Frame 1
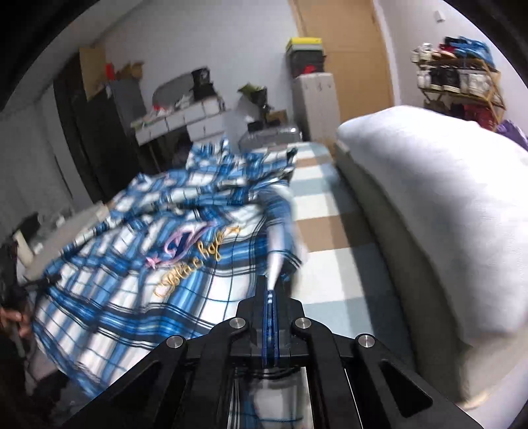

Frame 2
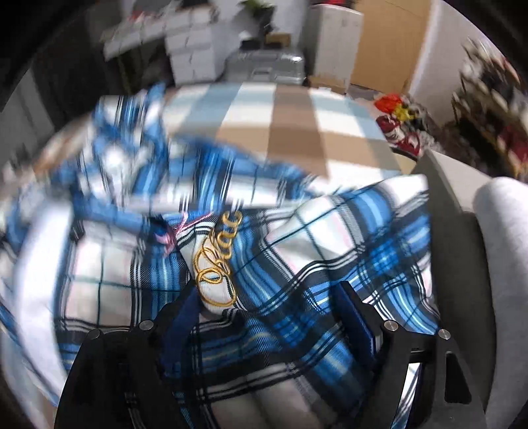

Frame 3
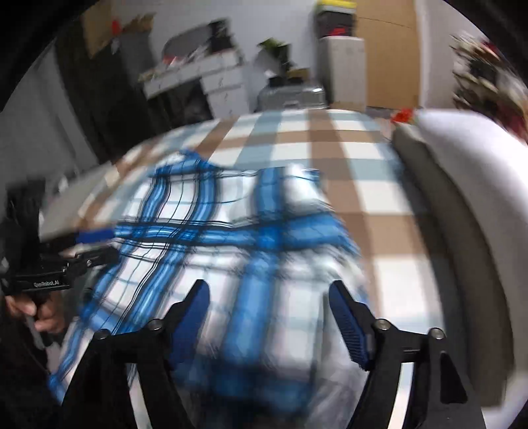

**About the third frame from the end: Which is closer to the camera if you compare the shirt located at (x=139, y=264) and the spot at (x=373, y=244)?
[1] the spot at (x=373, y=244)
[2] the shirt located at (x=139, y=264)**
1

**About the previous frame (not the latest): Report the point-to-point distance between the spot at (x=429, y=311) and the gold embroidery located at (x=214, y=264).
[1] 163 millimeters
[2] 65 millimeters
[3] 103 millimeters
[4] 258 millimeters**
1

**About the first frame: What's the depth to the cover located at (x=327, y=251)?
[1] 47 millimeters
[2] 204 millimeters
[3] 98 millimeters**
2

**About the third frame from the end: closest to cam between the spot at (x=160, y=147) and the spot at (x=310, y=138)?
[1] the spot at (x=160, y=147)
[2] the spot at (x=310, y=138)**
2

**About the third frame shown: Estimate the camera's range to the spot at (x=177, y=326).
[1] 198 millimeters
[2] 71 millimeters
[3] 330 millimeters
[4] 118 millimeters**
2

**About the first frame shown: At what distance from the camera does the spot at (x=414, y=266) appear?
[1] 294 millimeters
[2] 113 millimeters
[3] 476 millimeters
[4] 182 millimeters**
2

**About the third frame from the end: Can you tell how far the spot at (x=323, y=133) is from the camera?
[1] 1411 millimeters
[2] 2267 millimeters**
1

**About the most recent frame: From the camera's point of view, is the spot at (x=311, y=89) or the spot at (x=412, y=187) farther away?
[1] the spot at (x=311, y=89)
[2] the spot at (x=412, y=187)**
1

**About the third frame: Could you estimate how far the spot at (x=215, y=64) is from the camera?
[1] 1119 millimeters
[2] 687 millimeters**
1

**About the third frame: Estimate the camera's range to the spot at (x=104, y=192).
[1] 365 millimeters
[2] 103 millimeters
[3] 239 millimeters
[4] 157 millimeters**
1

